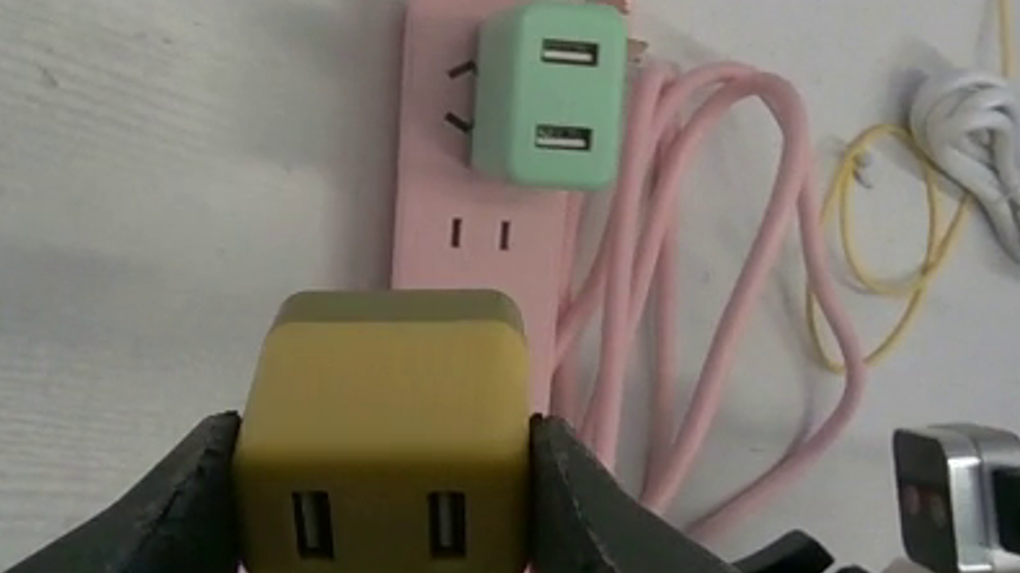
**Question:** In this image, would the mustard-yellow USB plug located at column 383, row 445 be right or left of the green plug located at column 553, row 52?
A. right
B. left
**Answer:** B

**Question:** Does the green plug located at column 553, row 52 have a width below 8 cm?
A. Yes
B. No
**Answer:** A

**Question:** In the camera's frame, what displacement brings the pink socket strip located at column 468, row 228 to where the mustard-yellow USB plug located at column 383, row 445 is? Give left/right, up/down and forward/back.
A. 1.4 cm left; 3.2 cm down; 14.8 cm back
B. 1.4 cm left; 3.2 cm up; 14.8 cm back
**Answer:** A

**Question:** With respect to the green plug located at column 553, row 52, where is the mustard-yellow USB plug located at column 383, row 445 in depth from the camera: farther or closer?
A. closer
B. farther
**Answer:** A

